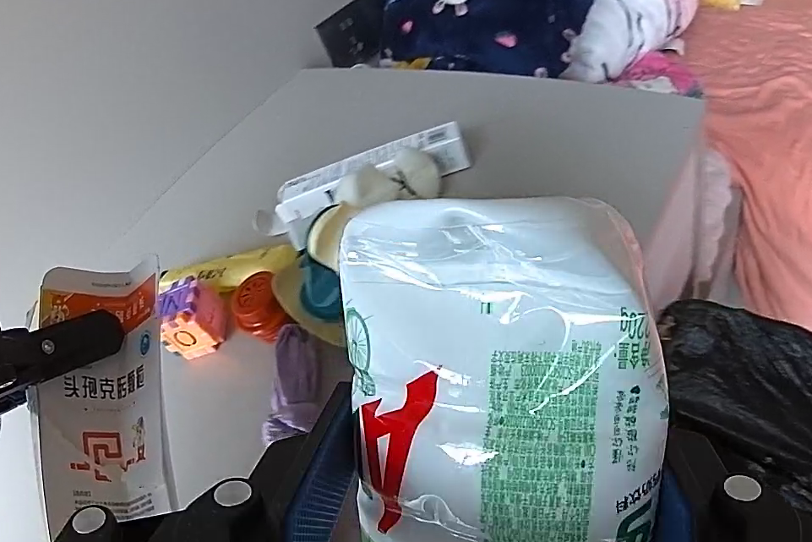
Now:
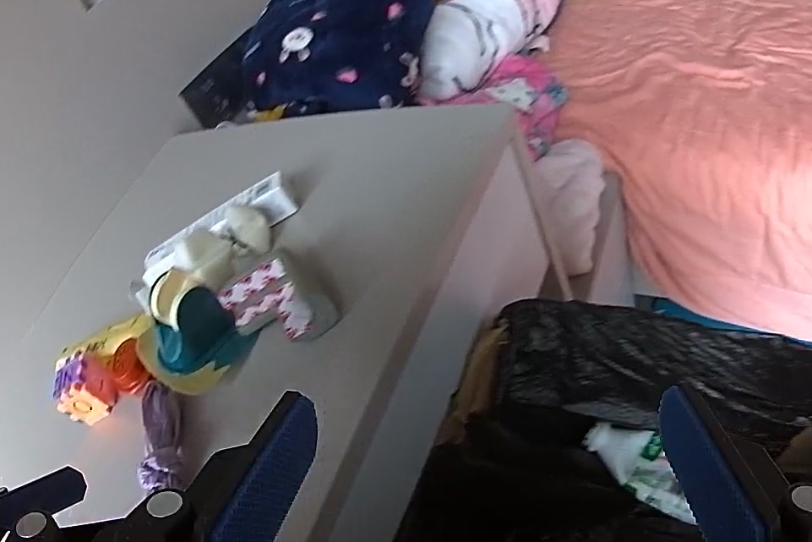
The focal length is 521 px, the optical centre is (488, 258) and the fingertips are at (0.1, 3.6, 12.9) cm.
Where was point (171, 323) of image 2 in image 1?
[328, 263]
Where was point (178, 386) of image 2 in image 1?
[323, 335]
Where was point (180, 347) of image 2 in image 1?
[335, 291]
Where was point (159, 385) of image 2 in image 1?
[298, 330]
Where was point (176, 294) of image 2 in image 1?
[339, 232]
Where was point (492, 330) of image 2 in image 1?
[658, 325]
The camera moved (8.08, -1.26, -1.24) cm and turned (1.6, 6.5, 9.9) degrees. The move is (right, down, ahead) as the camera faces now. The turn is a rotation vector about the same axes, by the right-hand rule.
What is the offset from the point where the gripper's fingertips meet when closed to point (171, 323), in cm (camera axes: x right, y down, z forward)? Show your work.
Same point in image 1: (328, 263)
Lens distortion: too large to triangulate
Depth by eye ≈ 27.9 cm
Right of the camera ≈ -19.8 cm
Down from the camera ≈ 4.0 cm
From the fingertips = (right, down, depth) - fingertips = (-19.8, 4.0, 27.9) - (0.1, 3.6, 12.9) = (-19.9, 0.4, 15.0) cm
Would the fingertips close on that exact spot? no
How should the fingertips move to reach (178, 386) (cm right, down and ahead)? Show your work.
Same point in image 1: (323, 335)
Lens distortion: too large to triangulate
Depth by eye ≈ 27.2 cm
Right of the camera ≈ -19.1 cm
Down from the camera ≈ 7.9 cm
From the fingertips = (right, down, depth) - fingertips = (-19.1, 7.9, 27.2) - (0.1, 3.6, 12.9) = (-19.2, 4.3, 14.3) cm
Would the fingertips close on that exact spot? no
